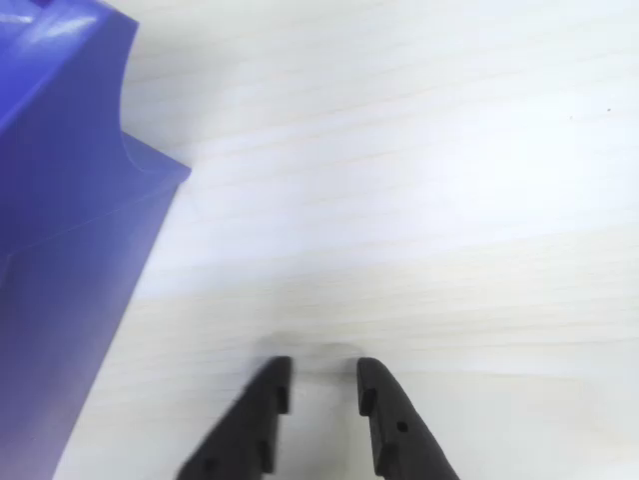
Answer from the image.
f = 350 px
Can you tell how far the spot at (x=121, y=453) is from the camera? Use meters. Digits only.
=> 0.123
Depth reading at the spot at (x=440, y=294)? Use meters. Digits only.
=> 0.110
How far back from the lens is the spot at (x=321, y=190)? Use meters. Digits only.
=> 0.115
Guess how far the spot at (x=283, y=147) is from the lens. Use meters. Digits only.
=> 0.117
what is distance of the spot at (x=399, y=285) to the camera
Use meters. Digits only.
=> 0.111
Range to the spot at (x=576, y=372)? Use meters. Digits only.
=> 0.104
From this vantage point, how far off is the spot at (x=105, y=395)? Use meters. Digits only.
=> 0.124
